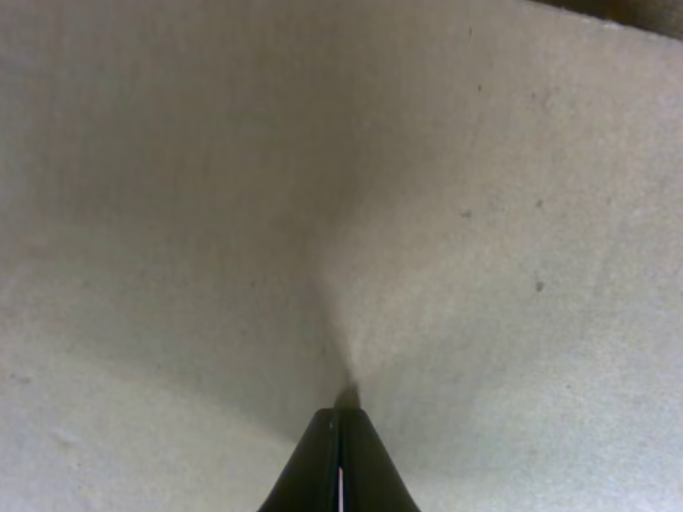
Give the depth of the spot at pixel x=447, y=358 relative to the camera. A rough figure will do. Answer in a sentence.
Answer:
Its depth is about 4 in.
What depth does the camera see the spot at pixel x=146, y=213 at? A rough figure will do. Tell me briefly.
Answer:
Maybe 4 in.
Let me check the distance from the spot at pixel x=485, y=202 to the spot at pixel x=602, y=291. A rough figure will do. Answer in a sentence.
Answer:
My estimate is 1 in.
please estimate depth for the spot at pixel x=404, y=401
A rough figure will do. Tell me briefly.
Answer:
4 in, roughly.
From the camera, how far is the spot at pixel x=602, y=291? A rough figure will do. Tell me briefly.
Answer:
3 in, roughly.
What's the depth to the spot at pixel x=485, y=202? A rough figure will do. Tell me briefly.
Answer:
Looks like 3 in.
How far away does the spot at pixel x=610, y=361 sit from the point where this was shot? A rough figure will do. Tell me briefly.
Answer:
3 in.
Looking at this photo, what's the depth of the spot at pixel x=327, y=44? A rough figure will do. Answer in a sentence.
Answer:
It's about 3 in away.
